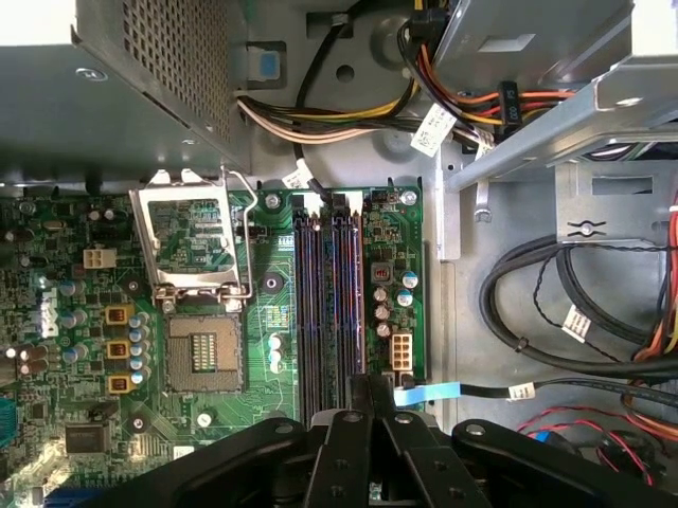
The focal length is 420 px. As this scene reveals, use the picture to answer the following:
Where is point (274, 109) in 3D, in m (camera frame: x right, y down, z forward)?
(-0.033, -0.075, 0.211)

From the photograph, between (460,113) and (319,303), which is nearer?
(460,113)

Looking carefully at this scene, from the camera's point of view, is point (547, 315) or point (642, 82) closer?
point (642, 82)

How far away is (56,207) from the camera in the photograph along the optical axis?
224 millimetres

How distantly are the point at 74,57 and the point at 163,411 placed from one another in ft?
0.632

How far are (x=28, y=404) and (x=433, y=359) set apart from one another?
0.225 m

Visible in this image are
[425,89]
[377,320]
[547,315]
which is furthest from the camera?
[547,315]

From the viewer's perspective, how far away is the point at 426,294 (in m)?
0.233

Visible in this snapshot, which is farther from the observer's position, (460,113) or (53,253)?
(53,253)

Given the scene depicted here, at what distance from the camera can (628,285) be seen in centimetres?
23.2

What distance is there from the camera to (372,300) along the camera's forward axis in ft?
0.714

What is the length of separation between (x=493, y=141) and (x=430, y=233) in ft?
0.190

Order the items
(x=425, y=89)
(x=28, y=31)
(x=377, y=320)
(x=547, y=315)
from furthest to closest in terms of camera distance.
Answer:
(x=547, y=315) → (x=377, y=320) → (x=425, y=89) → (x=28, y=31)

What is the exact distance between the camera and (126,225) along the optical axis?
224 millimetres

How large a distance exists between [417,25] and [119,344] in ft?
0.687

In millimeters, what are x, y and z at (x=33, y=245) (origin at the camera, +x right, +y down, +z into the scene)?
(-166, -7, 224)

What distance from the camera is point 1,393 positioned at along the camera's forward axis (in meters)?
0.224

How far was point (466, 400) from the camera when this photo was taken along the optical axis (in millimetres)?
241

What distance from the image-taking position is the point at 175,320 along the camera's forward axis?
222mm

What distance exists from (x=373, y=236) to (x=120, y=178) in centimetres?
14.2

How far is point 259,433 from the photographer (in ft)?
0.343

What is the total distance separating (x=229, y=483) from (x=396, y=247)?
0.153 meters

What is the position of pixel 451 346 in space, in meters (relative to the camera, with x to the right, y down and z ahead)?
(0.064, 0.051, 0.240)
